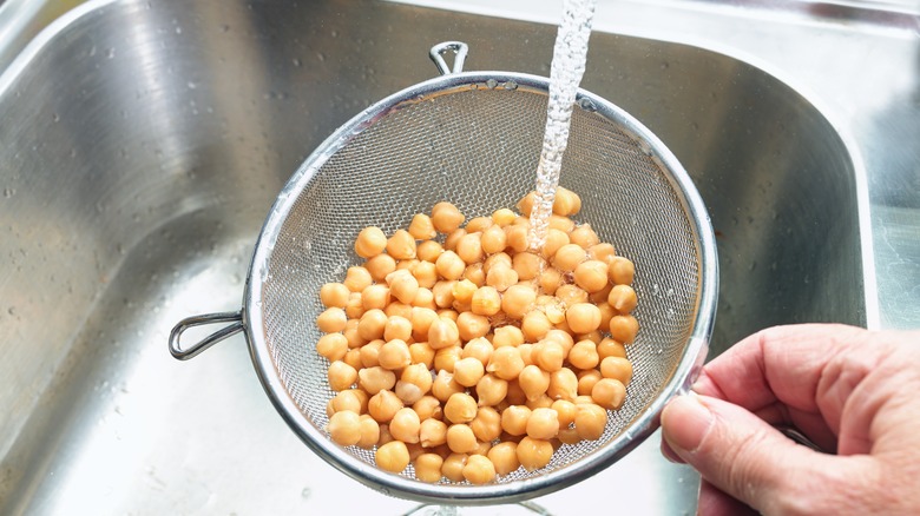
The pile of chickpeas at (477, 343) width (m)?
Answer:
About 0.126 metres
I'm about to grab the strainer metal rim at (511, 488). How wide is it (m)?
Answer:
About 0.173 metres
How long is the strainer wire handle at (208, 339), as best you can tell (m)?
Answer:
About 0.029 metres
Estimate the camera's range to the pile of chickpeas at (477, 343). Measure in m.
Answer:
About 0.476 metres
